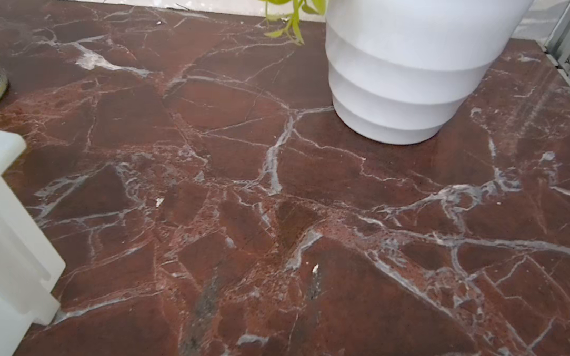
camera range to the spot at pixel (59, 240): 20.0 cm
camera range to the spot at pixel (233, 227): 21.1 cm
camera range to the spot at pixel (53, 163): 23.7 cm
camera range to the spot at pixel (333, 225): 21.5 cm
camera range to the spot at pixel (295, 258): 19.9 cm
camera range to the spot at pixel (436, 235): 21.3 cm
